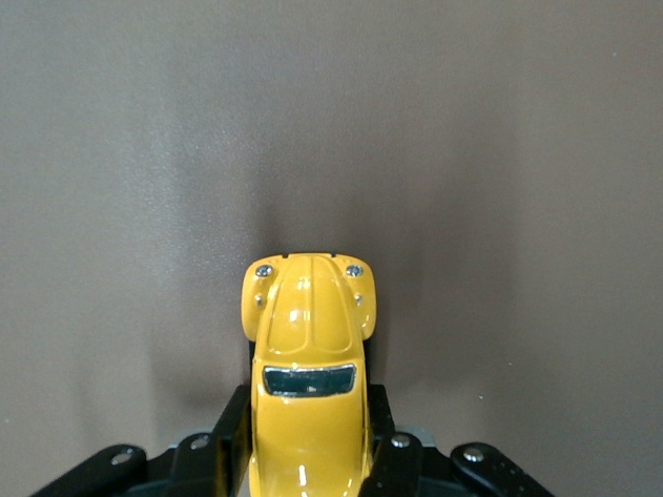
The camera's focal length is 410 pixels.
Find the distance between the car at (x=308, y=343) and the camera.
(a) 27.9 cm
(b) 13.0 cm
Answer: b
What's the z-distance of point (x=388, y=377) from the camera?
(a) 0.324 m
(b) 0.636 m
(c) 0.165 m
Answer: c
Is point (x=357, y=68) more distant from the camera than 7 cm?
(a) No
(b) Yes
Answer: b
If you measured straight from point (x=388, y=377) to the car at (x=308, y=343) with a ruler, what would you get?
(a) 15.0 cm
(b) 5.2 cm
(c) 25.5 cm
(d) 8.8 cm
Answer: b
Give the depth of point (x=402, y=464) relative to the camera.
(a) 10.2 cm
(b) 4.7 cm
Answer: a
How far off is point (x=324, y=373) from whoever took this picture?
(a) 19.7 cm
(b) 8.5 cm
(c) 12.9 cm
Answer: c
